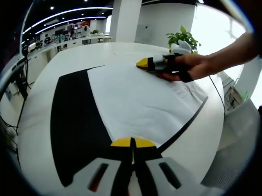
the potted green plant at 183,38 camera distance ... 62.0 cm
the spot at 176,141 observed depth ... 12.5 cm
range to the spot at 125,35 ... 230.4 cm
Euclidean distance the spot at 125,35 to the potted green plant at 183,38 ... 234.0 cm
